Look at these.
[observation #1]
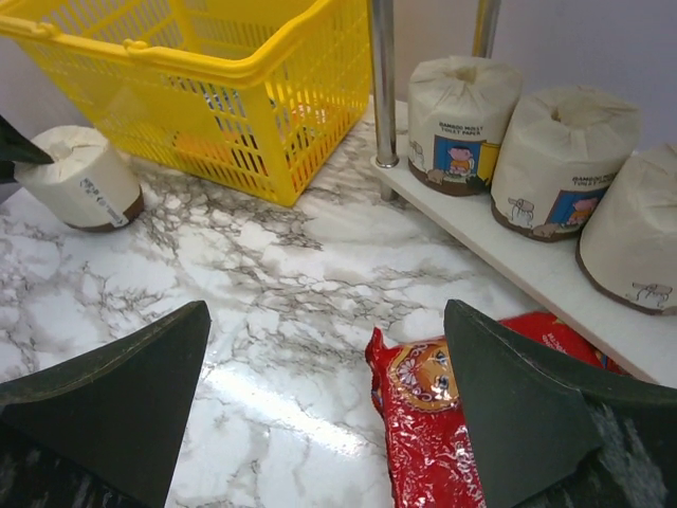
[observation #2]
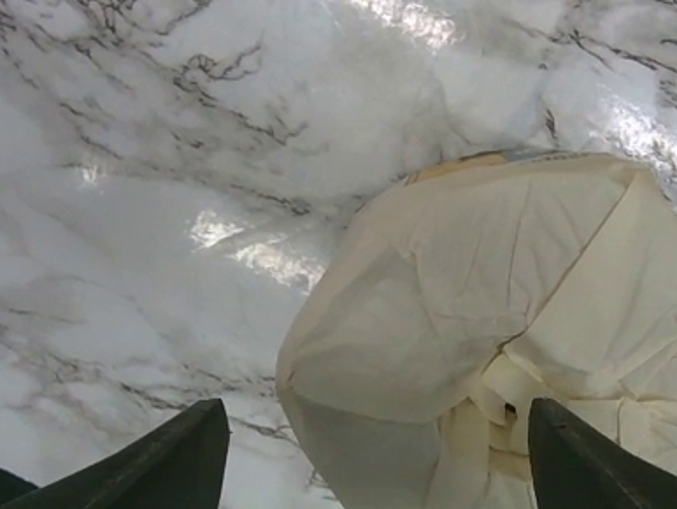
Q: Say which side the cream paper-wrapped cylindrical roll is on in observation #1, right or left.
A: Right.
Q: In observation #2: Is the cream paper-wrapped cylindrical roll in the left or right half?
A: Right.
